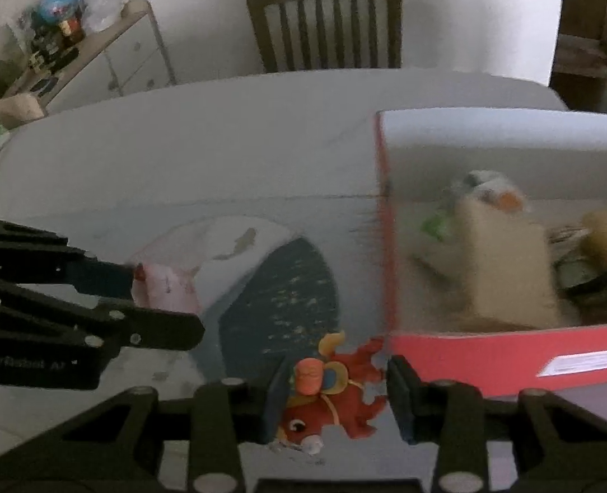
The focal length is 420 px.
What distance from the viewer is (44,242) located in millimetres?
199

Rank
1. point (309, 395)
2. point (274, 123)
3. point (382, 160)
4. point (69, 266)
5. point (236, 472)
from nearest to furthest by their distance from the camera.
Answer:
point (236, 472) < point (309, 395) < point (69, 266) < point (382, 160) < point (274, 123)

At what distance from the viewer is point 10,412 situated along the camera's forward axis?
32.4 cm

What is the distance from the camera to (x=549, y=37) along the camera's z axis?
1.043 meters

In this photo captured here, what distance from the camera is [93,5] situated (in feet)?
3.412

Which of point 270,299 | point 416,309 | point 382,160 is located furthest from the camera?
point 270,299

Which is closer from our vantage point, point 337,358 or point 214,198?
point 337,358

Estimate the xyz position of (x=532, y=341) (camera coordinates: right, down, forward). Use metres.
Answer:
(0.121, 0.049, 0.193)

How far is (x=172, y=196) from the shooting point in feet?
1.586

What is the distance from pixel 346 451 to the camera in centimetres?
26.7

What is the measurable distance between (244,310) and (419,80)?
17.02 inches

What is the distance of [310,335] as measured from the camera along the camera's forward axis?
33.4 cm

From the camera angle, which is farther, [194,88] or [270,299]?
[194,88]

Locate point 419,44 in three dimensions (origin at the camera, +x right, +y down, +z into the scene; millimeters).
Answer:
(352, -643, 1172)

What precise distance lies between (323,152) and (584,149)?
29.3 cm

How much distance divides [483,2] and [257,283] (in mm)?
1157

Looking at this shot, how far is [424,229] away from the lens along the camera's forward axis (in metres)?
0.318

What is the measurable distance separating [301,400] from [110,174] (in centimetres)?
51.6

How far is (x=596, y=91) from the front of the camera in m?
1.839

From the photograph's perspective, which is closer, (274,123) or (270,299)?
(270,299)

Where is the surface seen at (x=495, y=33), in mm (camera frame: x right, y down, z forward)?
(581, -680, 1085)

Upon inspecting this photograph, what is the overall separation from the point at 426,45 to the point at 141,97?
0.904 meters

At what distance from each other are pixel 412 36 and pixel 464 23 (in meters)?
0.169
